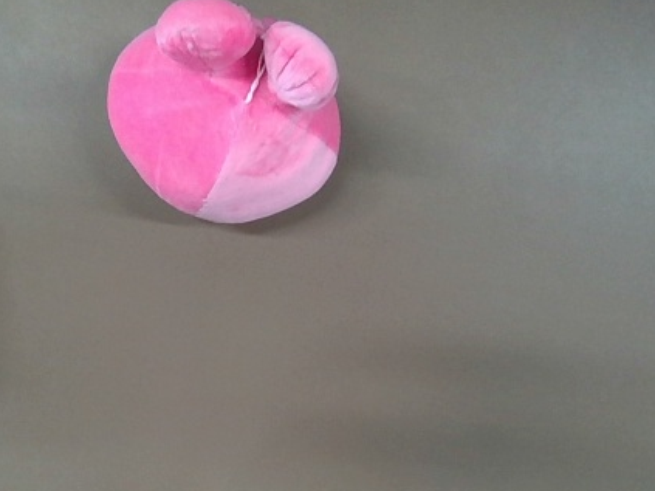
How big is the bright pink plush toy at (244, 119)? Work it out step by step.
Real span ≈ 18.1 cm
Endpoints: (112, 72), (336, 152)
Span in the image = √((336 - 112)² + (152 - 72)²) = 238 px
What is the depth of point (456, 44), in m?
0.52
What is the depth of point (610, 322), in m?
0.58
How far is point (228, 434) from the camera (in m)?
0.62
